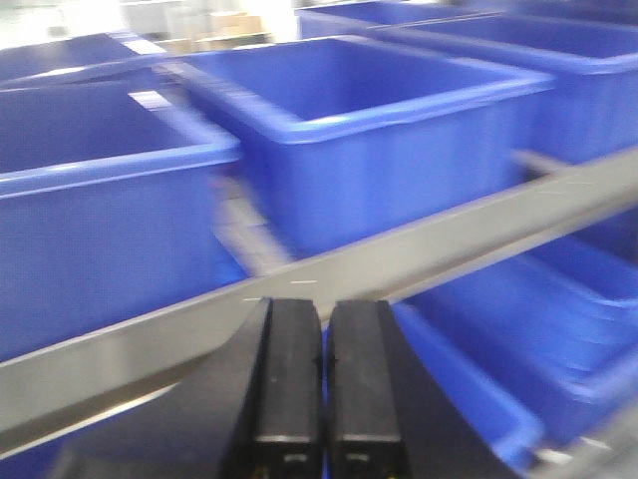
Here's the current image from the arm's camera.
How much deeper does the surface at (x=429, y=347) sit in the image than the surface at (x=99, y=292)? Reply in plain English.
Depth difference is 19.9 inches.
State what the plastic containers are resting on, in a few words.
A metal rack
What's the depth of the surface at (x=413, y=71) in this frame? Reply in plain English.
31.1 inches or so.
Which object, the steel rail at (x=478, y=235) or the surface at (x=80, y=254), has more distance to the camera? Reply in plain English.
Farther: the steel rail at (x=478, y=235)
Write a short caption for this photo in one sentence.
A dark gripper points towards blue plastic bins on a metal rack.
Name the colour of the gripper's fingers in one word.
Black
